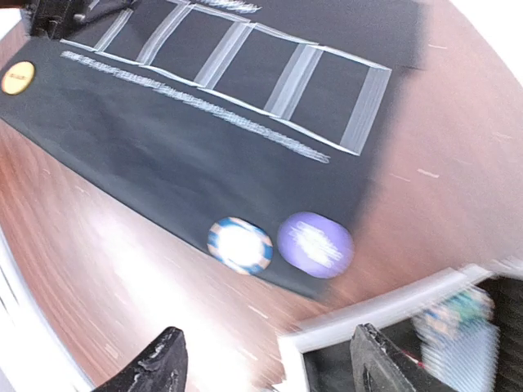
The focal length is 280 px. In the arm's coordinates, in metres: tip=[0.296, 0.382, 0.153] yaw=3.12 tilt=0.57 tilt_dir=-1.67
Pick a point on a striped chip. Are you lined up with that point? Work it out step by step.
Striped chip: at (239, 245)
Spot straight below the gripper: (260, 283)
Offset right in the image ≈ -0.017 m
Offset up in the image ≈ 0.035 m
Image right, in the arm's axes = (cos(yaw), sin(yaw)) = (cos(3.12), sin(3.12)) = (-1.000, 0.022)
Image up, in the arm's axes = (-sin(yaw), cos(yaw)) = (-0.022, -1.000)
Move = offset right · image right + offset up · image up = -0.017 · (-1.000, 0.022) + 0.035 · (-0.022, -1.000) = (0.016, -0.035) m
Goal = tip + move = (0.296, 0.382) + (0.016, -0.035) = (0.312, 0.347) m
Length of the move = √(0.016² + (-0.035)²) = 0.038 m
Lined up (within 0.02 m)? 0.038 ≥ 0.02, so no
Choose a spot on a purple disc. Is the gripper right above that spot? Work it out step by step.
Purple disc: at (315, 243)
Spot straight below the gripper: (260, 283)
Offset right in the image ≈ 0.045 m
Offset up in the image ≈ 0.035 m
Image right, in the arm's axes = (cos(yaw), sin(yaw)) = (cos(3.12), sin(3.12)) = (-1.000, 0.022)
Image up, in the arm's axes = (-sin(yaw), cos(yaw)) = (-0.022, -1.000)
Move = offset right · image right + offset up · image up = 0.045 · (-1.000, 0.022) + 0.035 · (-0.022, -1.000) = (-0.046, -0.034) m
Goal = tip + move = (0.296, 0.382) + (-0.046, -0.034) = (0.250, 0.348) m
Length of the move = √((-0.046)² + (-0.034)²) = 0.057 m
Lined up (within 0.02 m)? 0.057 ≥ 0.02, so no
